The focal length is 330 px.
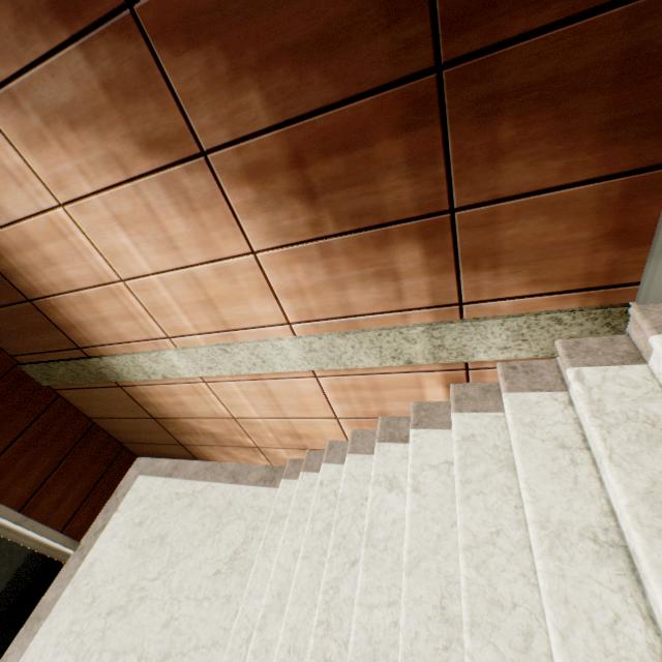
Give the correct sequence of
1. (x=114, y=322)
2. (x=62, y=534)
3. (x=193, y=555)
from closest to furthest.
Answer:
(x=114, y=322) → (x=193, y=555) → (x=62, y=534)

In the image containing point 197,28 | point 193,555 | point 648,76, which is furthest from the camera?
point 193,555

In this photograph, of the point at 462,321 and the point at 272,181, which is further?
the point at 462,321

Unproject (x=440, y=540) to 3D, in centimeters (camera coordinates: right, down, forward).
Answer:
(54, 104, 164)

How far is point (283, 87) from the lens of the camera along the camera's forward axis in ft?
4.09

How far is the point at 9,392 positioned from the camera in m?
3.12

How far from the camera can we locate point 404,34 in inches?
42.4

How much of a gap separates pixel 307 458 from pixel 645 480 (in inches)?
94.4

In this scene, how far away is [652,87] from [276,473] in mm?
3640

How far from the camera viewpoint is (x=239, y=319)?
2139mm

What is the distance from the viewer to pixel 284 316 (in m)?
2.03

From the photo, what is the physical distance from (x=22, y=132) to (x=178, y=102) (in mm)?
897

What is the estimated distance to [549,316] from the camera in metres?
1.61

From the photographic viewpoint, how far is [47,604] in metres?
3.14

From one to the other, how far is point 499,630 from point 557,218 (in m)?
1.60

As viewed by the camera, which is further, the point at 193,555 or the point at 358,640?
the point at 193,555

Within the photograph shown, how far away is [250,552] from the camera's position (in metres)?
2.91

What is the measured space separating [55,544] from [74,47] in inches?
169

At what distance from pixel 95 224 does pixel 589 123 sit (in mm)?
2341

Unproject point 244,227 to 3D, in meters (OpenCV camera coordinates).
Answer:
(-0.44, -0.53, 1.68)

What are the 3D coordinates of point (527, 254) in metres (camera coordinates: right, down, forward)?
(0.87, -0.34, 1.47)

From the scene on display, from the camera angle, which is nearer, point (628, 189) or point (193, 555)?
point (628, 189)

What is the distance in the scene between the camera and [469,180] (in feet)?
4.33
